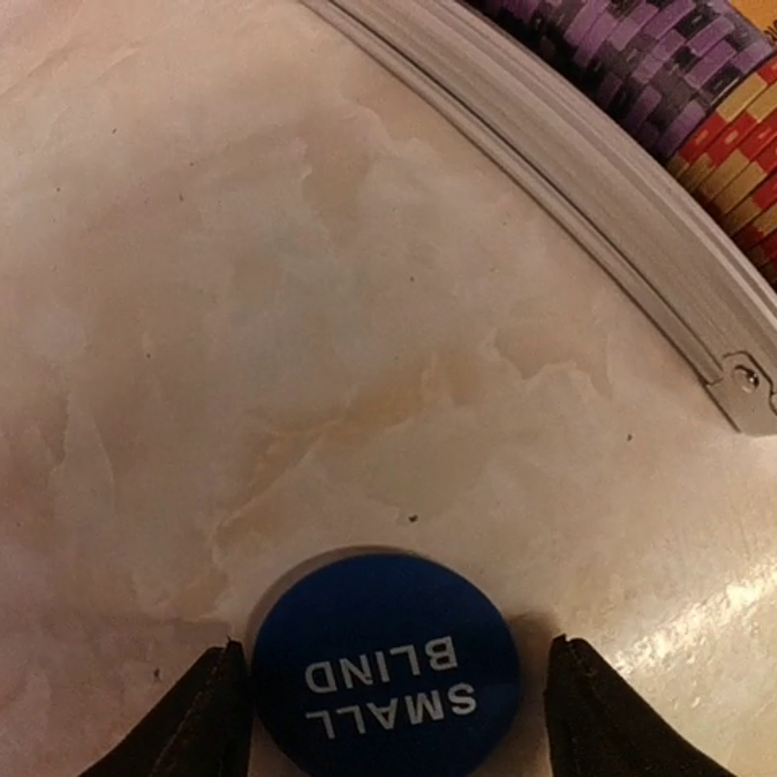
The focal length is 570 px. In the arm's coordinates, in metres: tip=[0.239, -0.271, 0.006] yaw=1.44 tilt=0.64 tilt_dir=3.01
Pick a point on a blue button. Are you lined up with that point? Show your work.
Blue button: at (384, 672)
Spot straight below the gripper: (396, 672)
Offset right in the picture ≈ -0.002 m
Offset up in the picture ≈ 0.001 m
Picture right, in the arm's axes = (cos(yaw), sin(yaw)) = (cos(1.44), sin(1.44)) = (0.130, 0.991)
Picture up, in the arm's axes = (-sin(yaw), cos(yaw)) = (-0.991, 0.130)
Move = offset right × picture right + offset up × picture up = -0.002 × (0.130, 0.991) + 0.001 × (-0.991, 0.130) = (-0.001, -0.002) m
Target = tip + move = (0.239, -0.271) + (-0.001, -0.002) = (0.238, -0.273) m
Distance to move = √((-0.001)² + (-0.002)²) = 0.002 m
Lined up (within 0.02 m)? 0.002 < 0.02, so yes
